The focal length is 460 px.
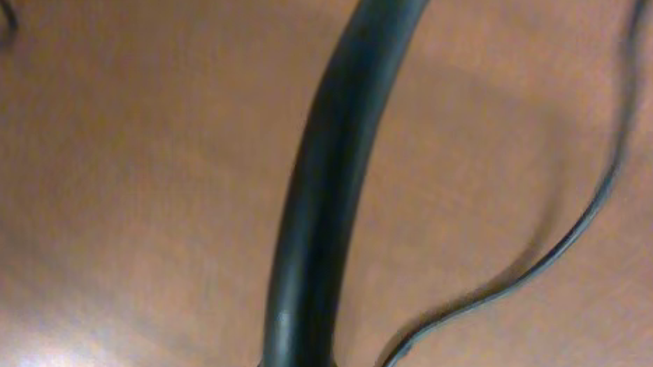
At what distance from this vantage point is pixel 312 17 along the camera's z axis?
30.1cm

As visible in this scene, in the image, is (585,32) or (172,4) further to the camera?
(172,4)

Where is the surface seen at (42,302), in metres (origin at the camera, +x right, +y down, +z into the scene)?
(-0.195, 0.081, 0.298)

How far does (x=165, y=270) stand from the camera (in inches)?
11.56

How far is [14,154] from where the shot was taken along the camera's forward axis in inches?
12.18

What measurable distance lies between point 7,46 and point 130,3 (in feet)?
0.32

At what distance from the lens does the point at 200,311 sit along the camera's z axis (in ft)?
0.95

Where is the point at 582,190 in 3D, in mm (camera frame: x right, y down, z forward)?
(154, 4, 278)

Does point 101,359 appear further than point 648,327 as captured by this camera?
Yes

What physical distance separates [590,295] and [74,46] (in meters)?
0.37

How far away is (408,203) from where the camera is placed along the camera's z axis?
0.28 metres

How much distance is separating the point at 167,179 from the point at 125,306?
89 millimetres

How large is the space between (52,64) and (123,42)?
55 mm

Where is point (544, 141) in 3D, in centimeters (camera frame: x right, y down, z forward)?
(13.3, -2.5, 28.2)

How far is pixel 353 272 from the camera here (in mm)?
284

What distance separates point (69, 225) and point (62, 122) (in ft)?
0.24

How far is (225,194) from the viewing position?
29.5 cm

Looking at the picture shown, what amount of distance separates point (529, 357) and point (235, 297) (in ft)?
0.60

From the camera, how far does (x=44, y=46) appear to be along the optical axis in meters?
0.32

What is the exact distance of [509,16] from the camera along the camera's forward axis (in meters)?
0.29
